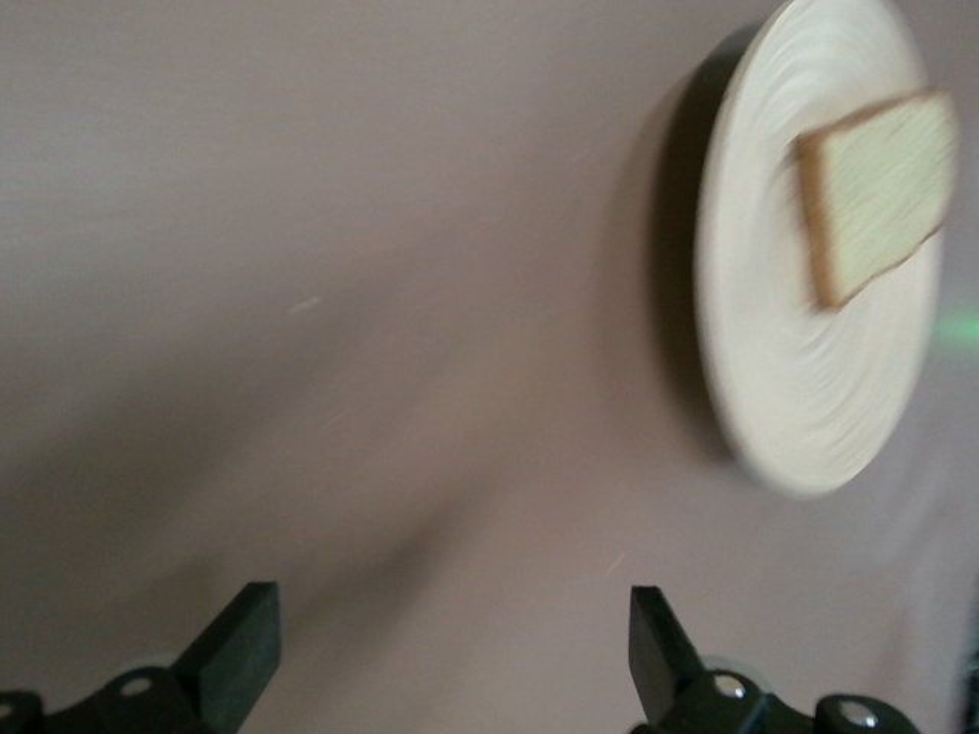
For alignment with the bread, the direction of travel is right.
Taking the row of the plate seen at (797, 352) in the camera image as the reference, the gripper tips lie below it.
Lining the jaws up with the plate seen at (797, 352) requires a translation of 195 mm right and 58 mm up.
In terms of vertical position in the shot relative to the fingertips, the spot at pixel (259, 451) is further up.
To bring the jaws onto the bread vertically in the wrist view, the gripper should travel 152 mm up.
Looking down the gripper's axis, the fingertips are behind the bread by 221 mm.
